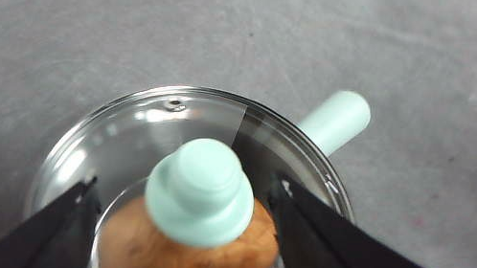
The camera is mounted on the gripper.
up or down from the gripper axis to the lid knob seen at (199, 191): down
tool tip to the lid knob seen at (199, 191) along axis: 1.9 inches
